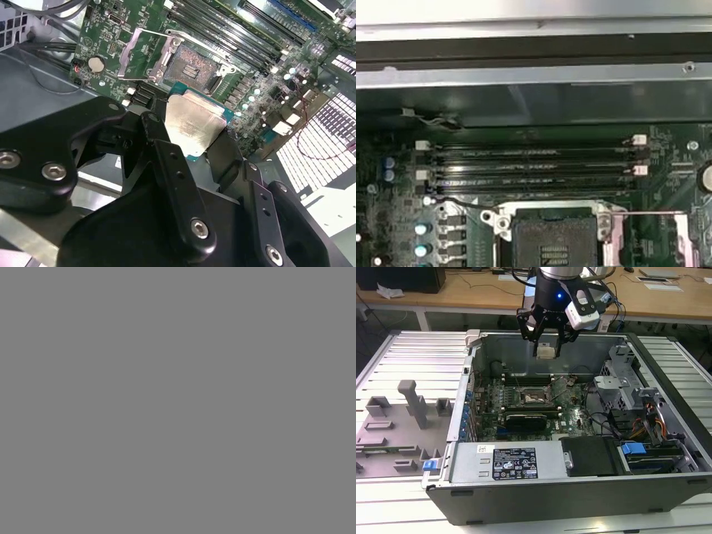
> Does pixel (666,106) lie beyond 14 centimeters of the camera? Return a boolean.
True
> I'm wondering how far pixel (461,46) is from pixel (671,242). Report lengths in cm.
20.8
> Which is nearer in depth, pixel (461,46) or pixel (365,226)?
pixel (461,46)
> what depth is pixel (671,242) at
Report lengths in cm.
30.5
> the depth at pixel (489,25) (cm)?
35.5
